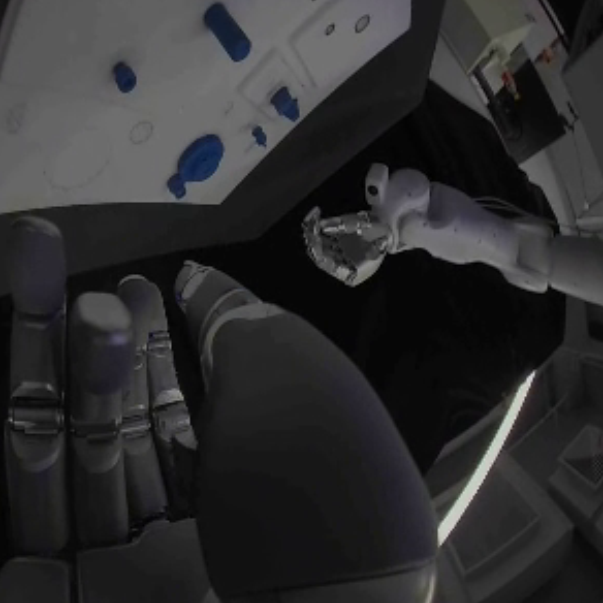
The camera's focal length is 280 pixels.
Q: What distance separates the surface at (x=308, y=106) from the camera? A rough figure will do.
A: The camera is 377 mm from the surface at (x=308, y=106).
Q: I need to know which is nearer the camera, the surface at (x=337, y=75) or the surface at (x=141, y=87).
A: the surface at (x=141, y=87)
Q: i need the depth for the surface at (x=21, y=151)
A rough figure will do.
A: Roughly 121 mm.
Q: Tell me the distance from the viewpoint to the surface at (x=3, y=131). A rough figure will do.
A: About 98 mm.
Q: For my depth test, please say which of the surface at (x=261, y=116) and the surface at (x=120, y=127) is the farther object.
A: The surface at (x=261, y=116), by depth.
